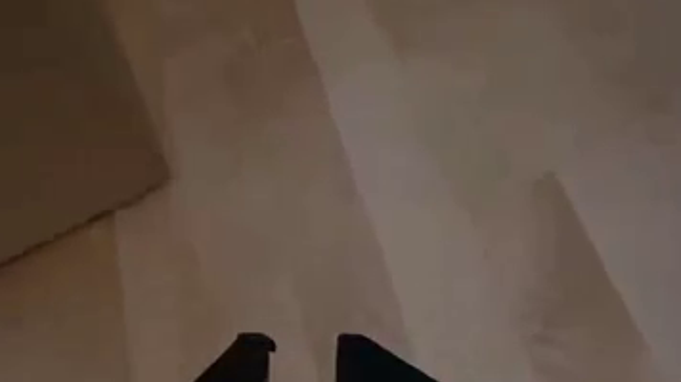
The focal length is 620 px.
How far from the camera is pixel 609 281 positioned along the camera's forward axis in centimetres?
27.5

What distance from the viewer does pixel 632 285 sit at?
0.272 m

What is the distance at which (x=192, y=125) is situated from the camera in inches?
13.77

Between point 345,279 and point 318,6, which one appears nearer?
point 345,279

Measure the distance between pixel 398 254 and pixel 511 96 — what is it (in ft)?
0.328

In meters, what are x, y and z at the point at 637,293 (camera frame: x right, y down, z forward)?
(0.120, 0.043, 0.271)

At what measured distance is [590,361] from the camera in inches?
10.22

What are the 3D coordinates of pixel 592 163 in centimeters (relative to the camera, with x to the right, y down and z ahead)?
(11.1, -1.1, 30.3)

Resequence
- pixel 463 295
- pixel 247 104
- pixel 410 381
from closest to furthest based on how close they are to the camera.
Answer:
pixel 410 381 < pixel 463 295 < pixel 247 104

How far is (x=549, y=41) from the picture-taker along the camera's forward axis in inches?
13.38

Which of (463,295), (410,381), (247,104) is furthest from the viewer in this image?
(247,104)

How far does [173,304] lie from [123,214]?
2.52 inches

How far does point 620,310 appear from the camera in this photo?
0.268m

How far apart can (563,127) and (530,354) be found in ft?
0.367

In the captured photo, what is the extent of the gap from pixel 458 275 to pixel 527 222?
0.129ft

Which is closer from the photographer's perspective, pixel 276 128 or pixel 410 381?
pixel 410 381

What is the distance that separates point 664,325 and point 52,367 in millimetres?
275

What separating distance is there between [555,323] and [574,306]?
11 mm

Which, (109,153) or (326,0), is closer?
(109,153)

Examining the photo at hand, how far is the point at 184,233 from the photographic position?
315mm

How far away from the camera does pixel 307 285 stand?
29.2 cm

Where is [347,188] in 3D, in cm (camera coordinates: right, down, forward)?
(0.2, -0.1, 31.4)

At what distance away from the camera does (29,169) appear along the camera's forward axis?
269mm
